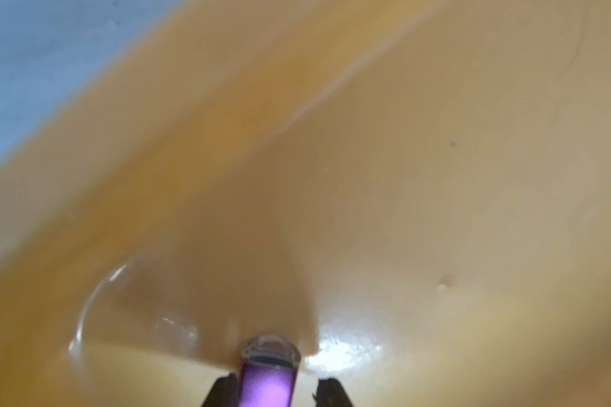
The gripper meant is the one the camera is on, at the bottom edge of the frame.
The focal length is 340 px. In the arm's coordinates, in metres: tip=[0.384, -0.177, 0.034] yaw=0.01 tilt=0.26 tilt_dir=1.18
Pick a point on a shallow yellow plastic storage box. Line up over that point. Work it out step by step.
Shallow yellow plastic storage box: pixel (487, 169)
Where the gripper would land: (282, 387)
Offset right in the image: about 0.059 m
Offset up in the image: about 0.058 m
Image right, in the arm's axes = (cos(yaw), sin(yaw)) = (cos(0.01), sin(0.01)) = (1.000, 0.010)
Image up, in the arm's axes = (-sin(yaw), cos(yaw)) = (-0.010, 1.000)
Move = offset right * image right + offset up * image up = 0.059 * (1.000, 0.010) + 0.058 * (-0.010, 1.000) = (0.058, 0.059) m
Target = tip + move = (0.384, -0.177) + (0.058, 0.059) = (0.442, -0.118) m
Length of the move = sqrt(0.058^2 + 0.059^2) = 0.083 m
Lined up before the move (within 0.02 m)? 0.083 >= 0.02, so no
